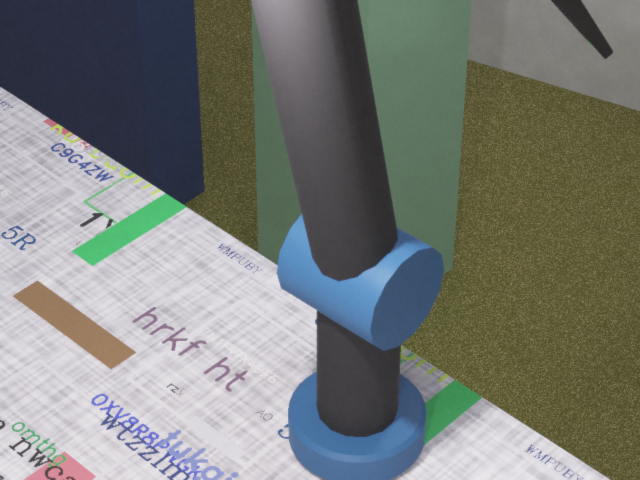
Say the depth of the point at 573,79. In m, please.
Roughly 3.35 m.
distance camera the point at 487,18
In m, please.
Roughly 3.36 m.
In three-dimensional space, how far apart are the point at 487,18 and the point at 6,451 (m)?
Roughly 2.17 m.
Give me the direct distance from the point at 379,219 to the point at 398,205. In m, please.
Roughly 1.53 m.
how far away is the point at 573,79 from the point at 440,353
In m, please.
Roughly 0.82 m.
